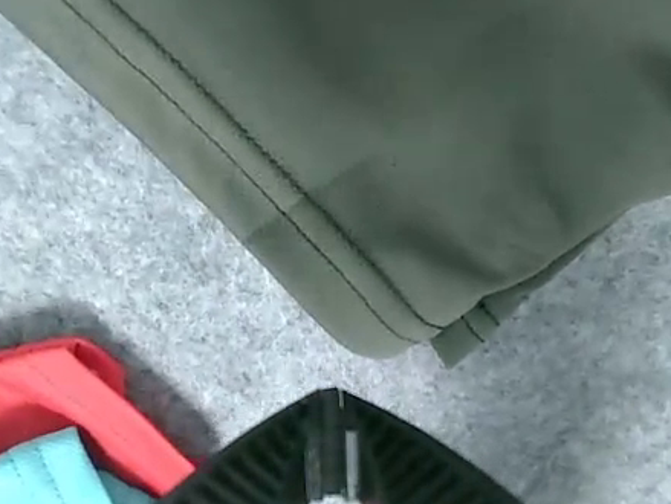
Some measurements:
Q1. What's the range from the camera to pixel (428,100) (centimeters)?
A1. Around 16.6cm.

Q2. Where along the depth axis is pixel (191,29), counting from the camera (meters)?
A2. Estimated at 0.161m.

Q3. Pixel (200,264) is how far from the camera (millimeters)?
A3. Close to 189mm.

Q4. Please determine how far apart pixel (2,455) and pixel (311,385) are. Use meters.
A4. About 0.085m.

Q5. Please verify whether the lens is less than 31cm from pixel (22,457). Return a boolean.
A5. True

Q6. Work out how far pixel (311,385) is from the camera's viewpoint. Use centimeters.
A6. It's about 20.5cm away.

